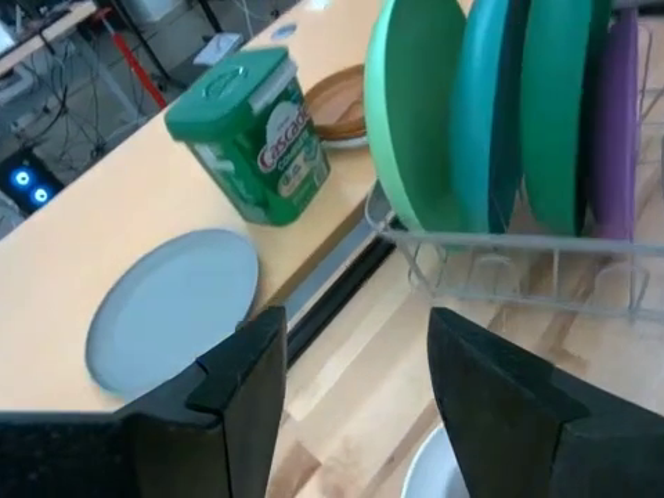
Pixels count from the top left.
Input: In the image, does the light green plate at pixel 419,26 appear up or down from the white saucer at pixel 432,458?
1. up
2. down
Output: 1. up
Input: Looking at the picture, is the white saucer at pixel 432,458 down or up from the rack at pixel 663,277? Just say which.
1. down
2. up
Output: 1. down
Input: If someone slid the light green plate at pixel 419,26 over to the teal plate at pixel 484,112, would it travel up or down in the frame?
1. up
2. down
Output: 2. down
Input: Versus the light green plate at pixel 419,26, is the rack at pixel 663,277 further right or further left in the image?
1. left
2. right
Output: 2. right
